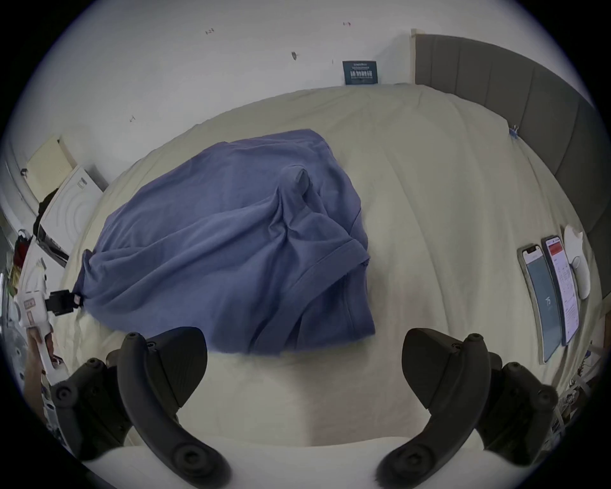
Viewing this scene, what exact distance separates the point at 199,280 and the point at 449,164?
36.8 cm

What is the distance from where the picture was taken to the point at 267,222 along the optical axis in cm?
16.8

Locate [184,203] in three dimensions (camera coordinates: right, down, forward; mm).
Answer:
(-187, -64, 233)

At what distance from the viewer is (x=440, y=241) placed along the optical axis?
0.136 meters

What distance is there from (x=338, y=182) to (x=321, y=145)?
83mm

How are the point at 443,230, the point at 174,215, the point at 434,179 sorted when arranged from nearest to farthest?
1. the point at 443,230
2. the point at 434,179
3. the point at 174,215

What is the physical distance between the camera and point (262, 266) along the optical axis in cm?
17.7

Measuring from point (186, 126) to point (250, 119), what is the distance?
640 mm

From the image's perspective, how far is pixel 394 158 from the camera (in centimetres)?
20.3

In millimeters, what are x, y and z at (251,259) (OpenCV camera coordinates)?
(-57, 16, 182)

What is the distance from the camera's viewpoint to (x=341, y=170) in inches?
7.57

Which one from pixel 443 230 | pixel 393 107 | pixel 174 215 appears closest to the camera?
pixel 443 230

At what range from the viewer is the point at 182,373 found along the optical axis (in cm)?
6.8

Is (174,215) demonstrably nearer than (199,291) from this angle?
No

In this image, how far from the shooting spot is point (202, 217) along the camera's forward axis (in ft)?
0.656

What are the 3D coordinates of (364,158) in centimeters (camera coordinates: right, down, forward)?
(7.6, -11.2, 21.1)

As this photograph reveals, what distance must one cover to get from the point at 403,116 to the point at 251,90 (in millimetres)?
759

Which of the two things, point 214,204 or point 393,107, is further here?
point 393,107

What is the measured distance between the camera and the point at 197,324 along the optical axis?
0.551 ft

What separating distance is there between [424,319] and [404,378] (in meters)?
0.045

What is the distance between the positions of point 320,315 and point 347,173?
0.160 m

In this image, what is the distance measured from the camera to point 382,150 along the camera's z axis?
217 millimetres

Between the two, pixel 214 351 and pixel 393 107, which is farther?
pixel 393 107
